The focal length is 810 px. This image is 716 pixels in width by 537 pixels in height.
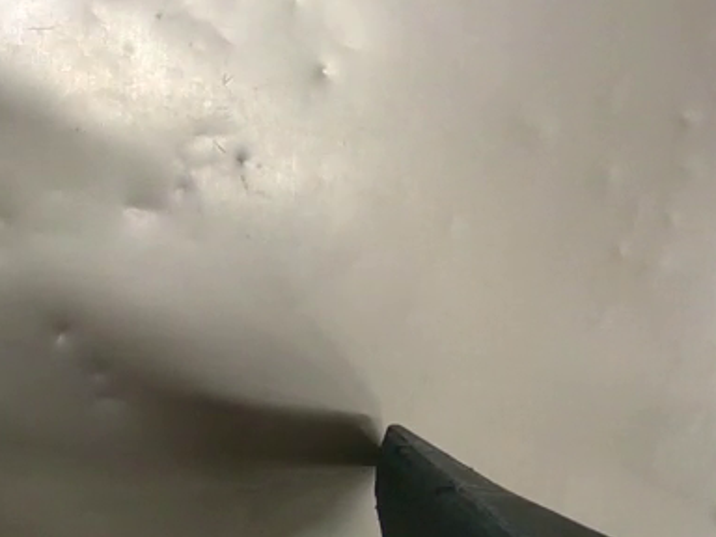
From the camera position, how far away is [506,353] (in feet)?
0.512

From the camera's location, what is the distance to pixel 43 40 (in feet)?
0.379

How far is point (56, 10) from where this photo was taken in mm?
116

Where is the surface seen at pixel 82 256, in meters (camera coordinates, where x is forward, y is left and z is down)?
(0.120, 0.042, -0.002)

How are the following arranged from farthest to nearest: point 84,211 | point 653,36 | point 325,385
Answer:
1. point 653,36
2. point 325,385
3. point 84,211

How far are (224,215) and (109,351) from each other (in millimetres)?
29

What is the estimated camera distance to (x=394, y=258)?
145 mm

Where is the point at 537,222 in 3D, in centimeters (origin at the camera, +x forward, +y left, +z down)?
(15.7, -3.1, -0.8)

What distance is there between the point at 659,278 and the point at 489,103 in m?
0.050

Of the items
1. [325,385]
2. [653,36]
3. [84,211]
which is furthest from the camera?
[653,36]

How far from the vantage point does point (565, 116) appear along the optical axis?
0.515 feet

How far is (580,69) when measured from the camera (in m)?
0.157

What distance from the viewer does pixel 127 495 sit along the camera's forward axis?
127 millimetres

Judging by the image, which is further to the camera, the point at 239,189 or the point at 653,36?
the point at 653,36

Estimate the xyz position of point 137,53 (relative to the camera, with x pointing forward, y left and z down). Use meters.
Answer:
(0.122, 0.034, -0.033)

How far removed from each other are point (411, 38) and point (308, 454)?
0.072 metres

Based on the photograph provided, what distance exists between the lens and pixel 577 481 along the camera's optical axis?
0.540 ft

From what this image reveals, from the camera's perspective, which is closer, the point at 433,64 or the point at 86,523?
the point at 86,523

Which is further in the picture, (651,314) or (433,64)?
(651,314)

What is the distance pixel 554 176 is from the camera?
157 mm

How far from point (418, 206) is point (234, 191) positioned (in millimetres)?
34

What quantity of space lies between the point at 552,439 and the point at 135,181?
0.093 meters

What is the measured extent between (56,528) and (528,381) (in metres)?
0.090
